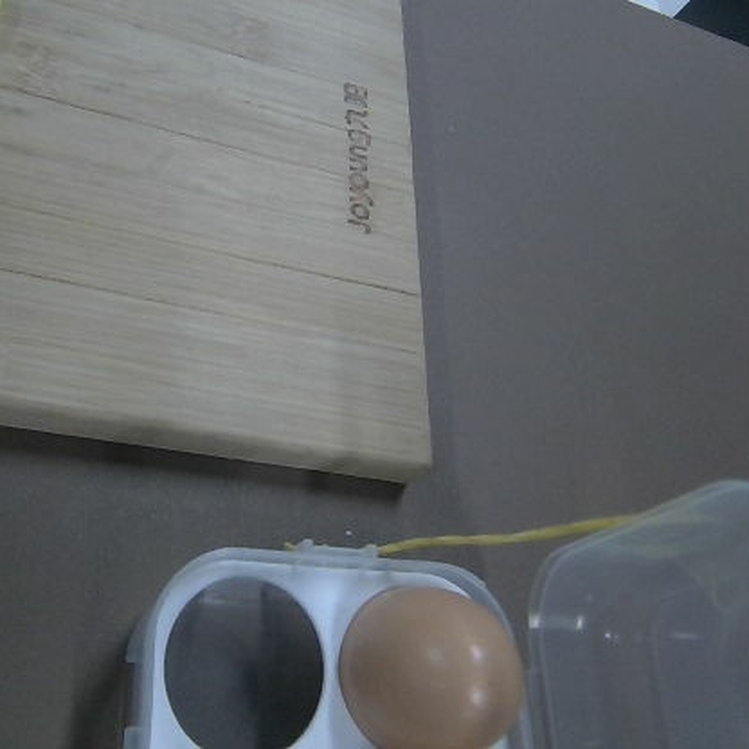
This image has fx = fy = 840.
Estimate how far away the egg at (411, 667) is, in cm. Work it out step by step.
Actual span ≈ 4.4 cm
Edge pixels: (339, 667), (521, 667)
Span in the image = 521 - 339 = 182 px
Distance from the camera = focal length × actual span / span in the image = 840 × 4.4 / 182 = 20.3 cm
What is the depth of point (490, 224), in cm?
34.9
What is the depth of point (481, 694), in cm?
19.4
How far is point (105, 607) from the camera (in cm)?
22.9
